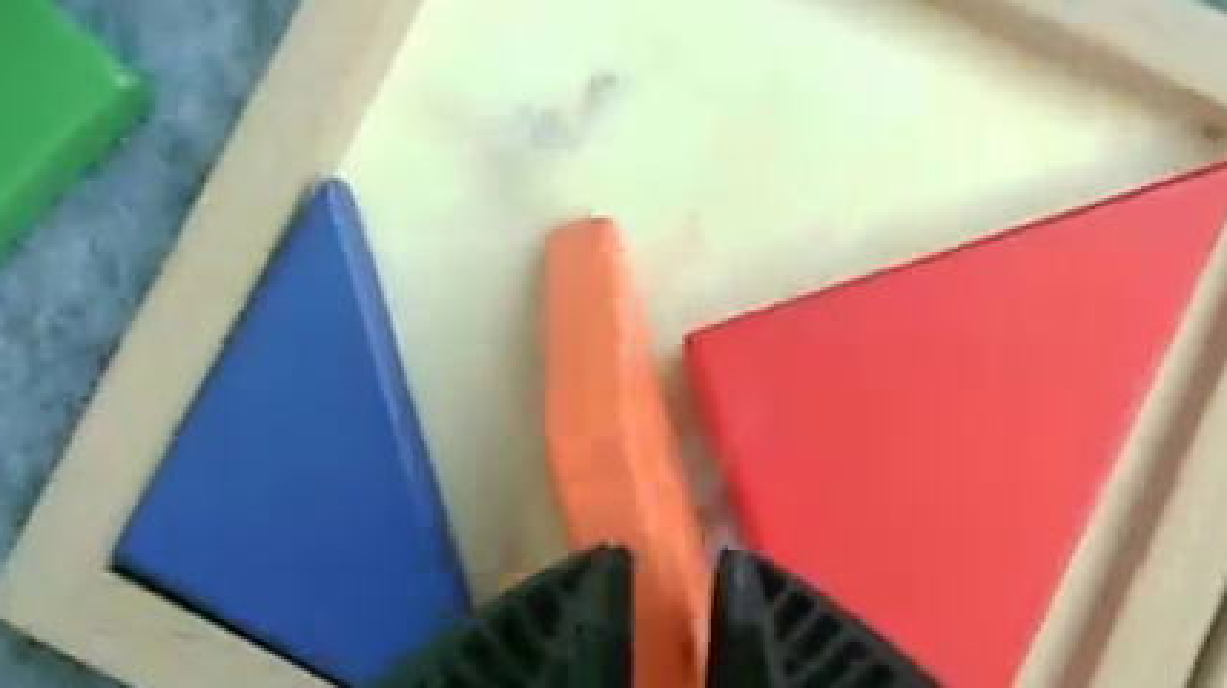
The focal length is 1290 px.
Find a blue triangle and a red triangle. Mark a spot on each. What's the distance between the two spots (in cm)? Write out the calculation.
Blue triangle: at (296, 462), depth ≈ 13.8 cm
Red triangle: at (970, 414), depth ≈ 14.1 cm
Difference in the image plane ≈ 7.3 cm
Depth difference = 14.1 − 13.8 = 0.3 cm
Straight-line distance = √(difference in the image plane² + depth difference²) = √(7.3² + 0.3²) = 7.3 cm
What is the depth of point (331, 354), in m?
0.140
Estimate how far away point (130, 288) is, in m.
0.150
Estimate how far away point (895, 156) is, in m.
0.152
